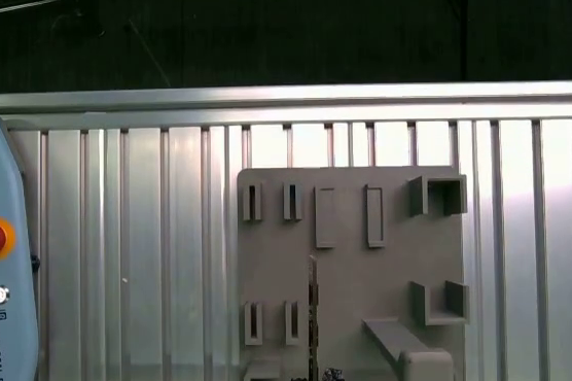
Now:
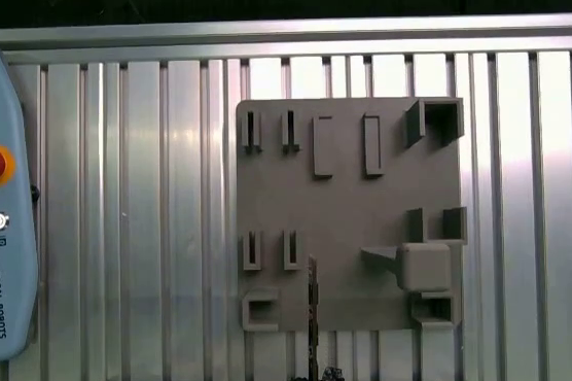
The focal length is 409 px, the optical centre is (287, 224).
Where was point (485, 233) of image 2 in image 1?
[487, 302]
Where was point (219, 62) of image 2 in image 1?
[220, 128]
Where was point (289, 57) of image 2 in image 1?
[291, 123]
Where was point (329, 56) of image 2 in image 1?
[331, 122]
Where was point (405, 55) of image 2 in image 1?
[408, 121]
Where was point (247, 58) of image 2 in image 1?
[248, 124]
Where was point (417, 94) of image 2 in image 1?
[419, 162]
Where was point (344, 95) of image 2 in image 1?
[346, 163]
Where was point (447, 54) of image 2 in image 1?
[449, 120]
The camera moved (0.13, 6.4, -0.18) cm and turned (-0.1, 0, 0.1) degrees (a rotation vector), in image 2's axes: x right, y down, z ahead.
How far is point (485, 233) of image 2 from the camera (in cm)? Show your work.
Match in image 1: (487, 302)
Lens distortion: small
Corrected for the turn = (487, 302) rotated by (0.1, 0, -0.1) degrees = (487, 301)
Disparity in y = 301 - 233 = 68 px
Pixels from centre = 301 - 224 = 77 px
Depth = (focal length * move down - pixels from centre * move ahead) / disparity = (409 * 6.4 - 77 * (-0.18)) / 68 = (2617.6 - (-13.86)) / 68 = 2631.46 / 68 = 38.7 cm
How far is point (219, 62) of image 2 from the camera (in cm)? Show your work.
Match in image 1: (220, 128)
Lens distortion: small
Corrected for the turn = (220, 128) rotated by (0.1, 0, -0.1) degrees = (220, 127)
Disparity in y = 127 - 62 = 65 px
Pixels from centre = 127 - 224 = -97 px
Depth = (focal length * move down - pixels from centre * move ahead) / disparity = (409 * 6.4 - (-97) * (-0.18)) / 65 = (2617.6 - 17.46) / 65 = 2600.14 / 65 = 40.0 cm
